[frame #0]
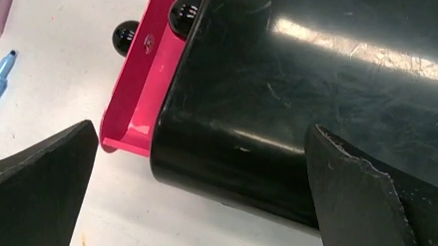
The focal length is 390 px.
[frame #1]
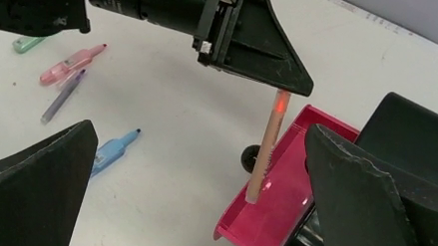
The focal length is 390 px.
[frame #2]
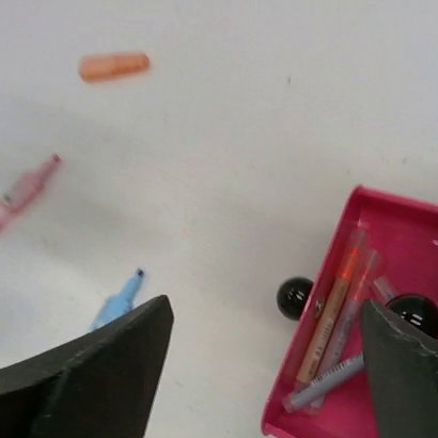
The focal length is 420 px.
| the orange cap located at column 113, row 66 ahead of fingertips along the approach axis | 39.2 cm |
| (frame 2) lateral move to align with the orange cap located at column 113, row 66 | 19.0 cm left |
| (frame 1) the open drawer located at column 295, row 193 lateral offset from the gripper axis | 8.7 cm right |
